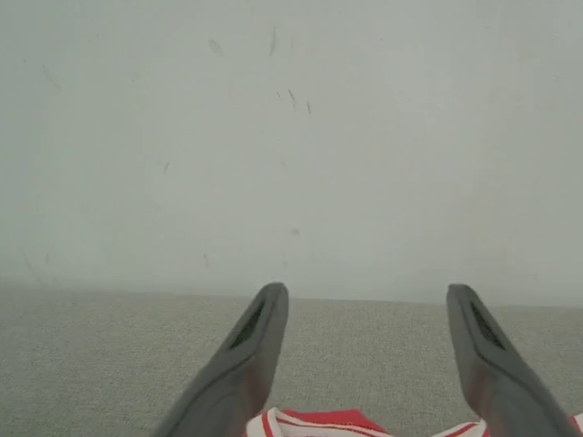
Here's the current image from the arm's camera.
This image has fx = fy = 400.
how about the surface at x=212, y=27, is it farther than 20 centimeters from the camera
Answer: Yes.
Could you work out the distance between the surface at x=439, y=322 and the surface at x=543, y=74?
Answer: Approximately 28.5 centimeters.
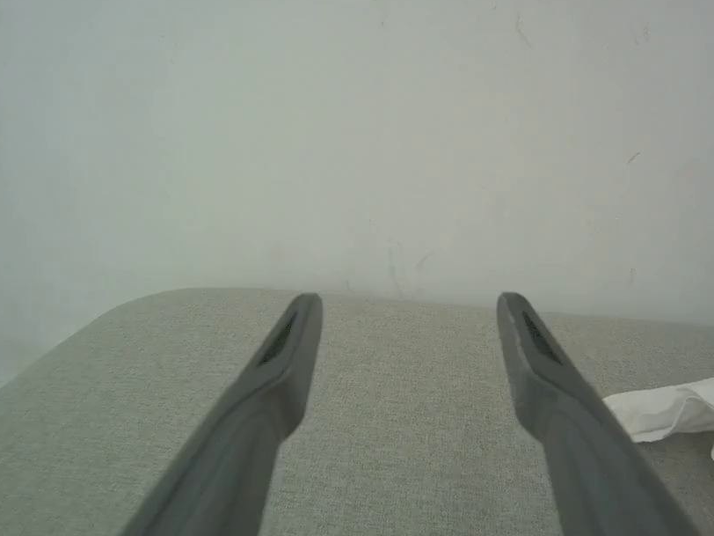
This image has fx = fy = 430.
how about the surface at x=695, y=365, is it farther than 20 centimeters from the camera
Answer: Yes.
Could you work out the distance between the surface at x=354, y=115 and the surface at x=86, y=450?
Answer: Approximately 34.0 centimeters.
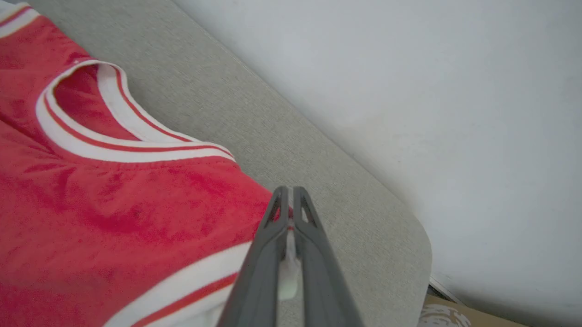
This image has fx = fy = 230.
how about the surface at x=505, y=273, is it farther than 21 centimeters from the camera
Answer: Yes.
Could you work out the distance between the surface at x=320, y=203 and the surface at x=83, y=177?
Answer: Approximately 23.7 centimeters.
